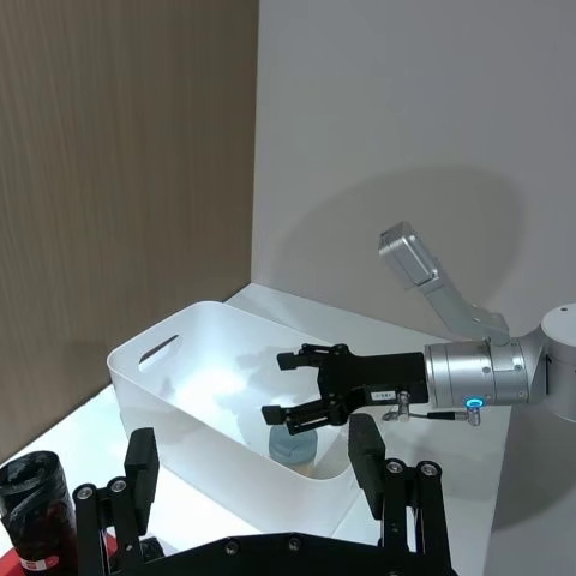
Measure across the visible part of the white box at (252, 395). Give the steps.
Physical span ≈ 21.8 cm
Opposite edges: (193, 485), (295, 332)
Apparent span = sqrt((295 - 193)^2 + (485 - 332)^2) = 184 px
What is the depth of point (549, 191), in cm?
63.1
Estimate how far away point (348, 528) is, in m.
0.479
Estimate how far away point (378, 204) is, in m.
0.764
